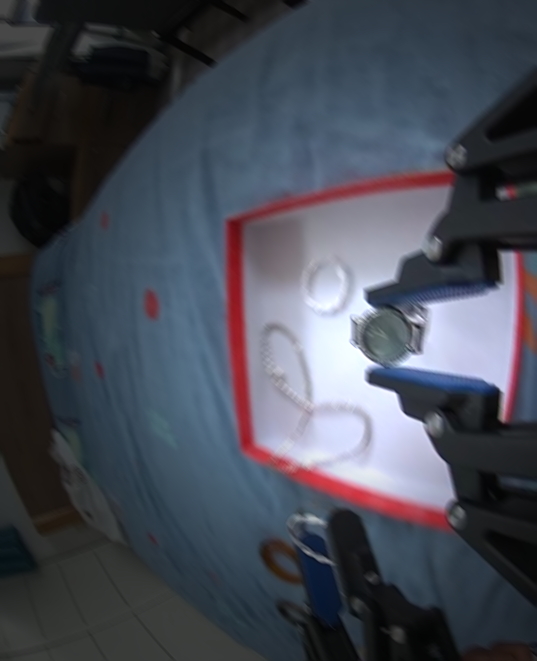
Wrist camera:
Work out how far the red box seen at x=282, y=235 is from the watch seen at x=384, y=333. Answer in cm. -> Approx. 15.3 centimetres
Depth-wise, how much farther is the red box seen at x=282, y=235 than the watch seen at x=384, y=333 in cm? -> Approx. 12.8 centimetres
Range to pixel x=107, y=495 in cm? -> Approx. 103.2 centimetres
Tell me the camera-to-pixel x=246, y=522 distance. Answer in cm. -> Approx. 34.2 centimetres
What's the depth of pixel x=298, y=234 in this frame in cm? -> Approx. 23.1 centimetres
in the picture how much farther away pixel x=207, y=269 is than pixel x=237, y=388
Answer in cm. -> Approx. 5.2 centimetres
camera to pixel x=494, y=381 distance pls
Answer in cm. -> Approx. 14.9 centimetres
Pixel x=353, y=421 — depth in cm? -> Approx. 22.4 centimetres
